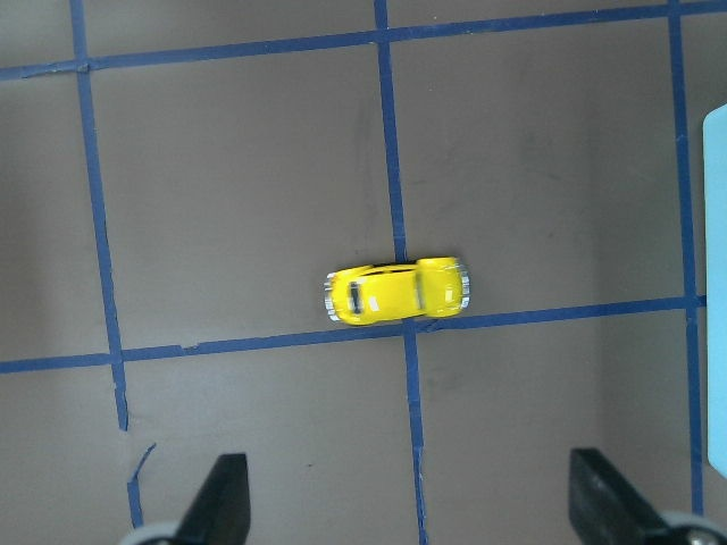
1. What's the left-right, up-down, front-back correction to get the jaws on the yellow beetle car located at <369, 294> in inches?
0.4 inches left, 0.7 inches up and 9.9 inches forward from the fingertips.
